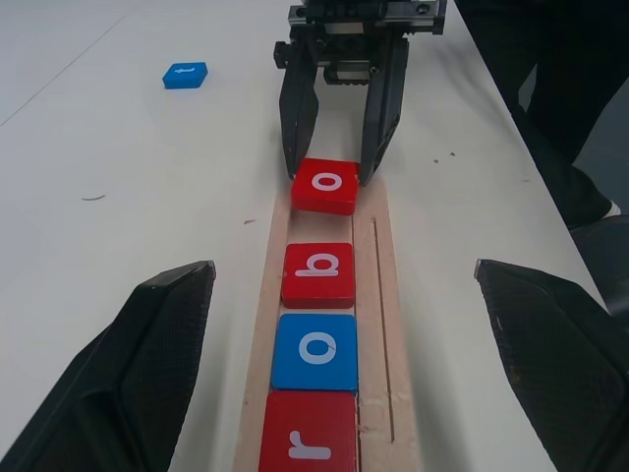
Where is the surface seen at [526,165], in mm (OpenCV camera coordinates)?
(131, -45, 238)

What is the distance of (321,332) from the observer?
0.15m

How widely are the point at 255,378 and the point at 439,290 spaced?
0.09 metres

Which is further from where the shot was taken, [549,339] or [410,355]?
[410,355]

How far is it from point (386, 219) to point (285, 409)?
0.356 feet

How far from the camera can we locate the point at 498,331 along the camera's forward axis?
0.09 m

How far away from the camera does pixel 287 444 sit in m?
0.13

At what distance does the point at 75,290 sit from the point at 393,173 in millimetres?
184

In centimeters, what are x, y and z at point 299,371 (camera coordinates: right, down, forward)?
(-0.6, 4.9, 14.2)

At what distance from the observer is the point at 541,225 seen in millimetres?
206

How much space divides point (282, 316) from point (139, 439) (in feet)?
0.32

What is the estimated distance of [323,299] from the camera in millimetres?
162

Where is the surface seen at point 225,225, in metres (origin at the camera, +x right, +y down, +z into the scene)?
(-0.049, -0.007, 0.212)

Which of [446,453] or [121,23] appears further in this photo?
[121,23]

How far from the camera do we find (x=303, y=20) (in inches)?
7.93

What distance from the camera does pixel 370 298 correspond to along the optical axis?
16.9cm

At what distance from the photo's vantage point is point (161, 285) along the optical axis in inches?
3.06

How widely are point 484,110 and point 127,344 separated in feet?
0.94

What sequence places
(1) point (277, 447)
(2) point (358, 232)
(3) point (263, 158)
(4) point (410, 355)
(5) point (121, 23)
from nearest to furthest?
(1) point (277, 447) < (4) point (410, 355) < (2) point (358, 232) < (3) point (263, 158) < (5) point (121, 23)

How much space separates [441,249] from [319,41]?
0.425ft

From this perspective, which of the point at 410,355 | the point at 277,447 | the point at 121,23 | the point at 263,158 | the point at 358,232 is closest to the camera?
the point at 277,447

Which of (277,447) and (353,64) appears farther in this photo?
(353,64)

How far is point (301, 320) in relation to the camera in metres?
0.16
